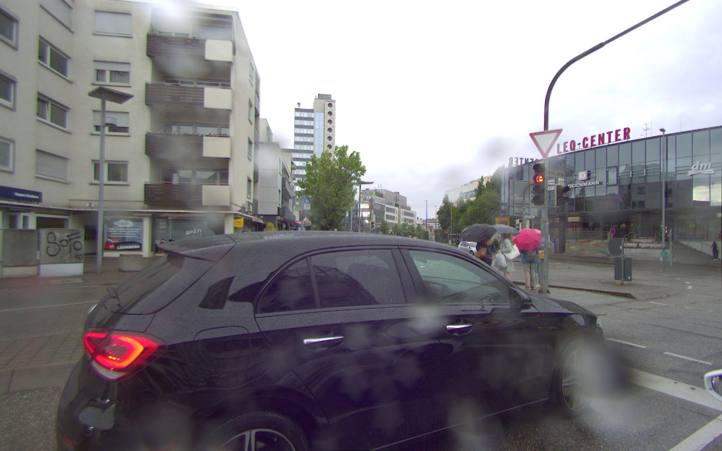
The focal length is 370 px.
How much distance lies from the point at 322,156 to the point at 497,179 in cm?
3827

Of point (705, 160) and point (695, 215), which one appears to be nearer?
point (705, 160)

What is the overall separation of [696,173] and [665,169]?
7.84 ft

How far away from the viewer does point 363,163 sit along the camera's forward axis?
31.4m

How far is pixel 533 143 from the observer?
984 cm

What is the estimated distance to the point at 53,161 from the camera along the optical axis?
19.9m

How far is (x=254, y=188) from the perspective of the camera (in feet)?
104

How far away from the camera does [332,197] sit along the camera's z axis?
30.6 meters

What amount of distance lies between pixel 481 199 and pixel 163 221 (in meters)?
57.0

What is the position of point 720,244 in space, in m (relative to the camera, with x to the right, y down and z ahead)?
(35.51, 1.58, 36.85)

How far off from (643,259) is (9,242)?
147 feet

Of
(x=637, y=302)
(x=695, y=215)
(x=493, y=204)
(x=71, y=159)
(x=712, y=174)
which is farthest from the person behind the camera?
(x=493, y=204)

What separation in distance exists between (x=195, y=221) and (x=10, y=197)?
800 cm

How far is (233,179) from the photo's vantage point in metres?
22.7

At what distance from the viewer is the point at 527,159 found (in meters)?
10.2

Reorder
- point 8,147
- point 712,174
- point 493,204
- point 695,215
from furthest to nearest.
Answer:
point 493,204
point 695,215
point 712,174
point 8,147

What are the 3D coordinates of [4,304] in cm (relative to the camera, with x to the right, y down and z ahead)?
(-1081, 222, 1113)

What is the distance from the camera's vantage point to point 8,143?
16.8 metres

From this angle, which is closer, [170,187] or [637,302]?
[637,302]

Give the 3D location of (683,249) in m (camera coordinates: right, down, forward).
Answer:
(32.32, 2.08, 37.43)

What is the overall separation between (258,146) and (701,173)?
40.5 metres

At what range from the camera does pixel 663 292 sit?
1049 cm

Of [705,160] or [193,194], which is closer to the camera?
[193,194]
